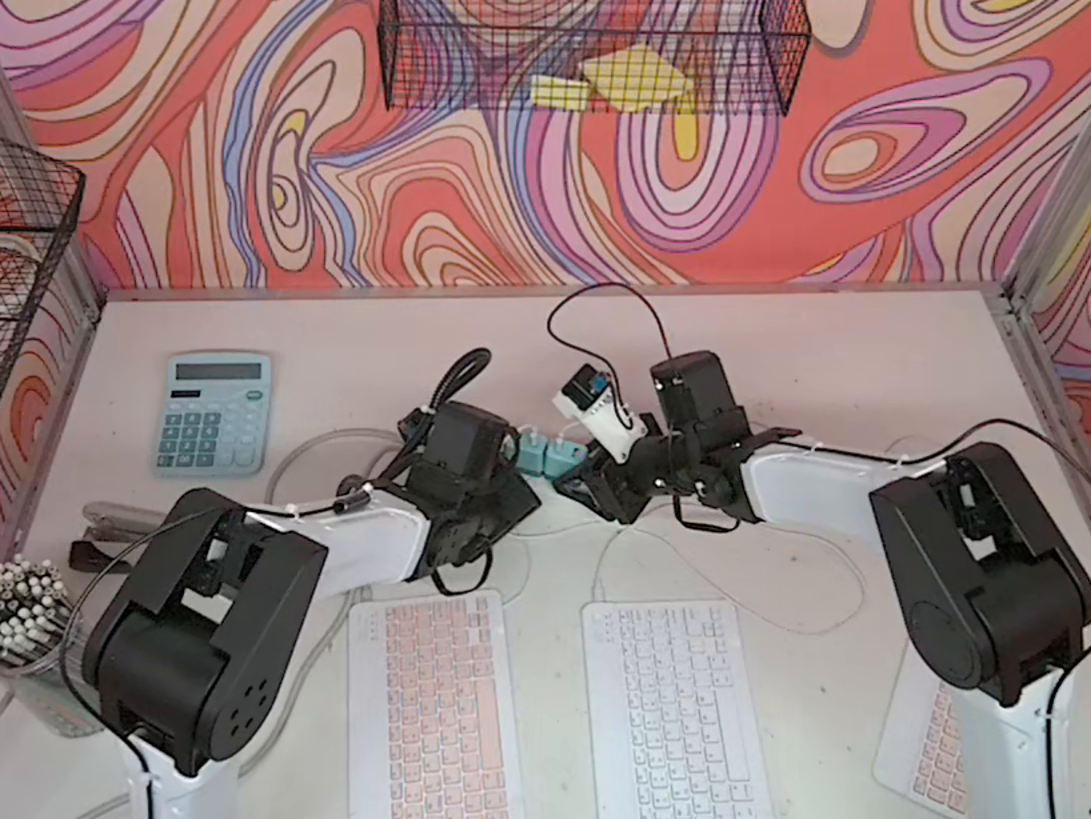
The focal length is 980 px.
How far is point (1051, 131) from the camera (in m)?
1.098
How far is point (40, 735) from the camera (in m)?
0.876
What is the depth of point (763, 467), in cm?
75.2
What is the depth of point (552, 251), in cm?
123.3
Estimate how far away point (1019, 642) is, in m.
0.564
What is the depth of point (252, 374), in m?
1.118
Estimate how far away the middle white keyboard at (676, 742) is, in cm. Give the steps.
Actual span: about 15.3 cm
Endpoints: (592, 750), (761, 734)
Span in pixels = sqrt((761 - 592)^2 + (750 - 734)^2) = 170 px
Distance = focal length * actual span / span in pixels = 980 * 15.3 / 170 = 88.2 cm
